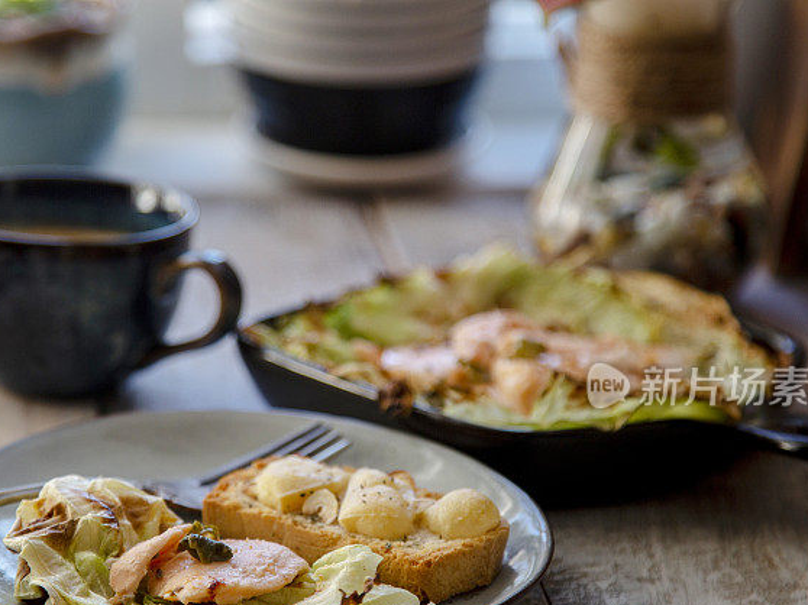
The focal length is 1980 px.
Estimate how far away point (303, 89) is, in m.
1.094
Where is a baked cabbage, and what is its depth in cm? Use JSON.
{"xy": [133, 517], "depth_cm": 67.5}
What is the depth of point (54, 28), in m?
1.071
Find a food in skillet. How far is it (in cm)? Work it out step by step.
Pixel: (532, 342)
Edge pixels: (249, 329), (775, 364)
Size in pixels = sqrt((775 - 249)**2 + (364 - 329)**2) = 527 px
Actual size ~ 22.0 cm
Distance = focal length * actual size / size in pixels = 1980 * 22.0 / 527 = 82.7 cm
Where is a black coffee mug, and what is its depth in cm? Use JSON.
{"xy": [65, 277], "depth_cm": 78.8}
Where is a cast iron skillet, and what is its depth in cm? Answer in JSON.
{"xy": [577, 447], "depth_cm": 73.5}
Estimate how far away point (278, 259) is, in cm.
102.8
